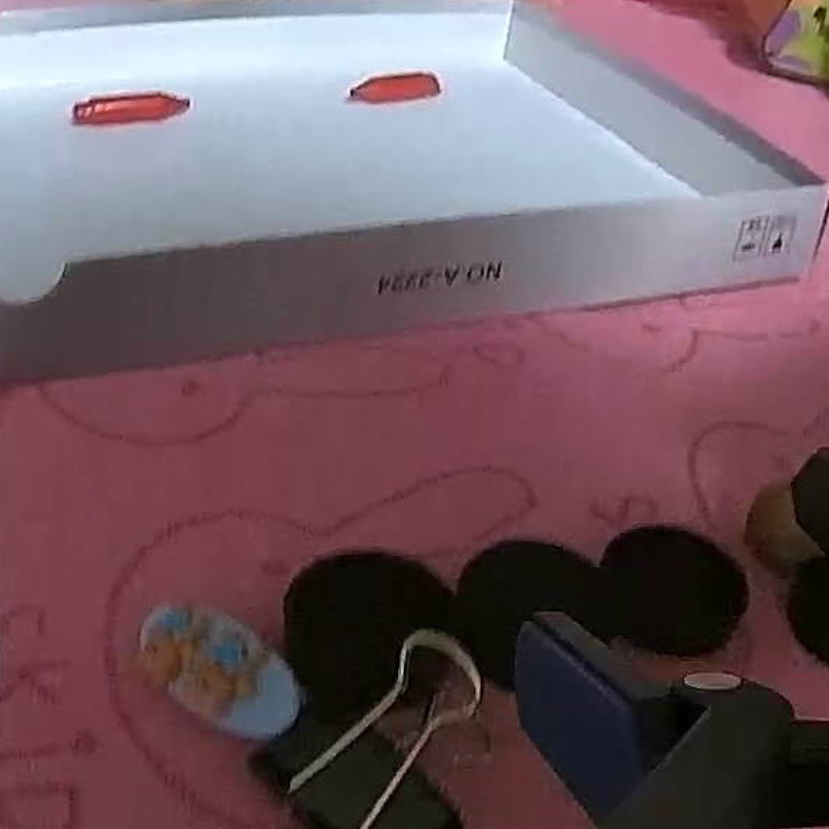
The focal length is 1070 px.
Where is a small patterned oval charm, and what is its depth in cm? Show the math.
Location: (208, 659)
Edge pixels: (192, 713), (247, 627)
Span in pixels = √((247 - 192)² + (713 - 627)²) = 102 px
Physical span ≈ 1.9 cm
Distance from the camera = focal length × physical span / span in pixels = 1070 × 1.9 / 102 = 19.9 cm
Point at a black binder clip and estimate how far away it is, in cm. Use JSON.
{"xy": [357, 794], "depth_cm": 16.5}
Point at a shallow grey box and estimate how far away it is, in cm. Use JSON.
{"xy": [452, 171], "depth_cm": 38.6}
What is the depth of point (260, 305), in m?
0.276
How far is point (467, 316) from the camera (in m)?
0.300
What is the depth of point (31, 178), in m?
0.363
